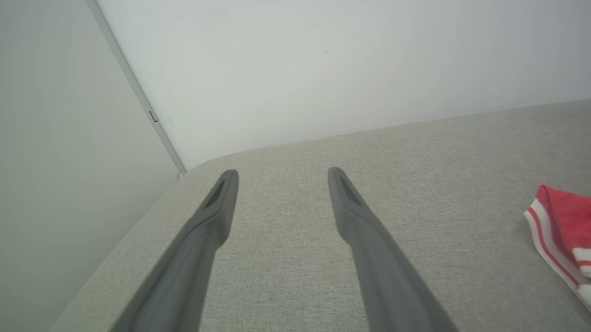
- Of the surface at column 213, row 317 and the surface at column 215, row 169, which sits deeper in the scene? Answer in a sentence.
- I think the surface at column 215, row 169.
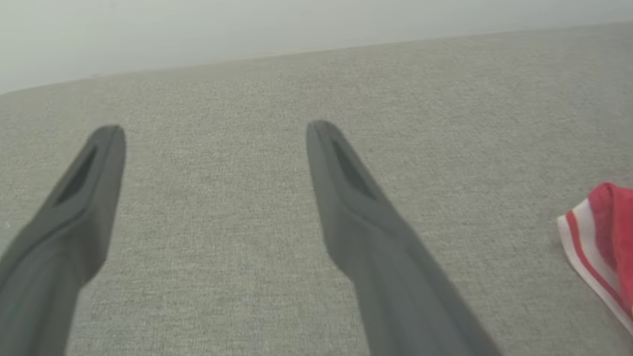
- Of the surface at column 420, row 264 and the surface at column 96, row 1, which sits deeper in the scene? Answer in a sentence.
- I think the surface at column 96, row 1.
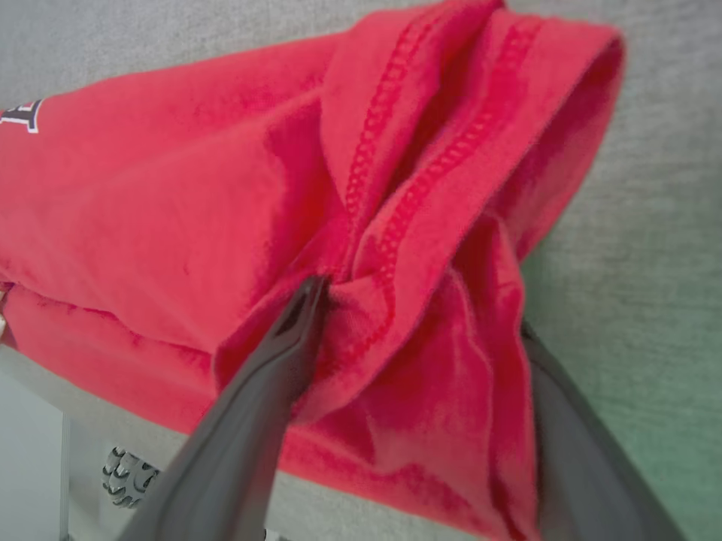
- Of the surface at column 107, row 76 and the surface at column 702, row 55, which sits deeper in the scene? Answer in a sentence.
- I think the surface at column 107, row 76.
